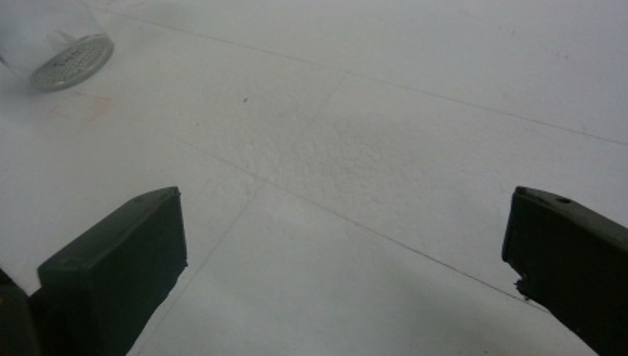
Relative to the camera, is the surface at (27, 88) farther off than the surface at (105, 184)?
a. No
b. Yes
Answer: b
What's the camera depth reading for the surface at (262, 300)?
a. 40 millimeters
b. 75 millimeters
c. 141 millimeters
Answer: c
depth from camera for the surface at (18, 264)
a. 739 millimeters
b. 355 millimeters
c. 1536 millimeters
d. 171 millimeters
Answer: d
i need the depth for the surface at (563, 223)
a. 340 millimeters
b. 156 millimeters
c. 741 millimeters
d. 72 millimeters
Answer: d
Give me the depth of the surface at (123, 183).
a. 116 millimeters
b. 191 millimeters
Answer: b
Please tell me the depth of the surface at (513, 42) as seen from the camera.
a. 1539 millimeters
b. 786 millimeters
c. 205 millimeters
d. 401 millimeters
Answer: c
